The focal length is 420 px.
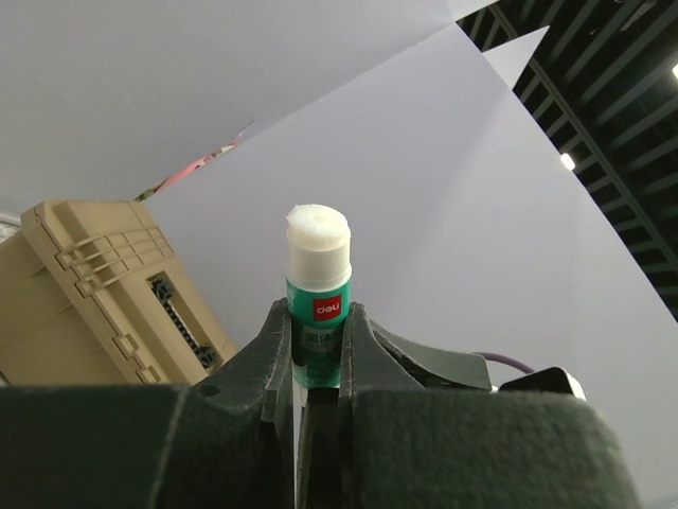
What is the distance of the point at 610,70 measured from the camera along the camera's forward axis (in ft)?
7.220

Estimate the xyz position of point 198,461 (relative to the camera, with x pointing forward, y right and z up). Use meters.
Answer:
(0.038, -0.013, -0.018)

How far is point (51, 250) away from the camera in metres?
0.482

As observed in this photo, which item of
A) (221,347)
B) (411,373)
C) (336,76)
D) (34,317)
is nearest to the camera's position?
(411,373)

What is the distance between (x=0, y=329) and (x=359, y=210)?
23.19 inches

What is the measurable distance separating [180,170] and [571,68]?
97.24 inches

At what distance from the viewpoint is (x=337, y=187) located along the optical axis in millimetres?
840

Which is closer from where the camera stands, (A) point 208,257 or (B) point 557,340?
(B) point 557,340

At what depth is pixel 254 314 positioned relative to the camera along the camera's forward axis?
0.826 meters

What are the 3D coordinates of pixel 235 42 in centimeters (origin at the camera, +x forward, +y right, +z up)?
(64.3, -16.7, 33.8)

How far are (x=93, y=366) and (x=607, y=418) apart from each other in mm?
848

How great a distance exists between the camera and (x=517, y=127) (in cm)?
81.3

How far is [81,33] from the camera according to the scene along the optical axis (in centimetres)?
50.7

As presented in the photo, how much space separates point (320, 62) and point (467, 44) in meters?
0.318

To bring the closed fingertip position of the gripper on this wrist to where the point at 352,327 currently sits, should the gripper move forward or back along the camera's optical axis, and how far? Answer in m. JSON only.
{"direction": "back", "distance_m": 0.032}

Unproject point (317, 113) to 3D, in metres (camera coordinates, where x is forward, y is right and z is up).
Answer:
(0.872, -0.053, 0.306)

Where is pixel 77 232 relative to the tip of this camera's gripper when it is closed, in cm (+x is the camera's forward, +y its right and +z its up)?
(35.0, -31.5, 5.1)

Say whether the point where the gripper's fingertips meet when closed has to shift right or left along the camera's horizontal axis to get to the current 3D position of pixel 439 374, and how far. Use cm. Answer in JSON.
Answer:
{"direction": "right", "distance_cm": 5.5}

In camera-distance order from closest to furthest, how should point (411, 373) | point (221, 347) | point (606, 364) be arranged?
point (411, 373) → point (221, 347) → point (606, 364)

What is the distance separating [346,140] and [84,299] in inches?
22.18

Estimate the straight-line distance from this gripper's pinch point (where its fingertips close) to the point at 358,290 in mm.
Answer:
665

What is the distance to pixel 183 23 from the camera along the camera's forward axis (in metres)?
0.567

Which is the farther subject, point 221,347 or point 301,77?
point 301,77

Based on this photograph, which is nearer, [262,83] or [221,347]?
[221,347]

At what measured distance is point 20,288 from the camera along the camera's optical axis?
0.505 m

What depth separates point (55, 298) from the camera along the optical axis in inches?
19.92

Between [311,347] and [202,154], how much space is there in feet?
2.809
